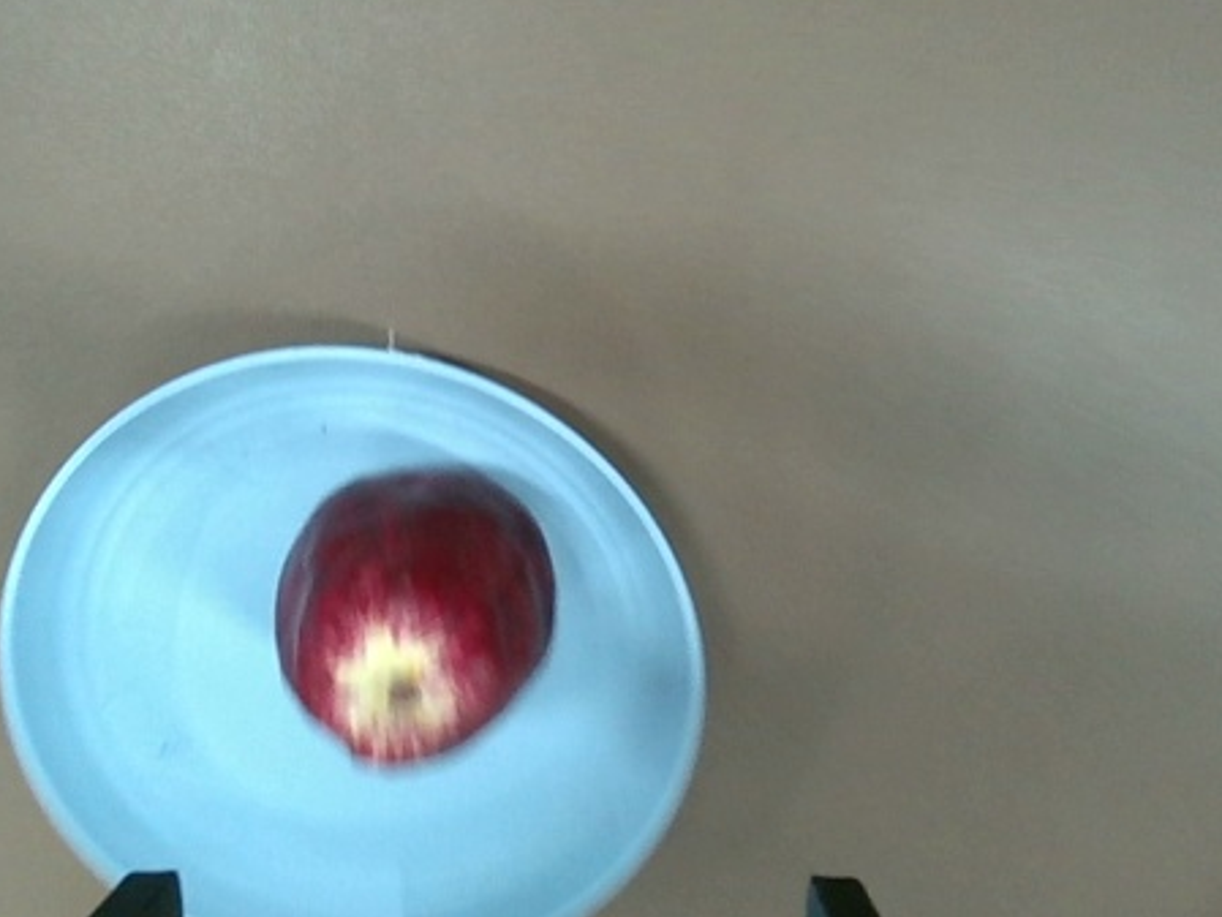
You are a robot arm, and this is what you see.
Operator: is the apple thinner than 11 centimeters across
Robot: yes
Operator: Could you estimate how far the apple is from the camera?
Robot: About 23.3 centimeters.
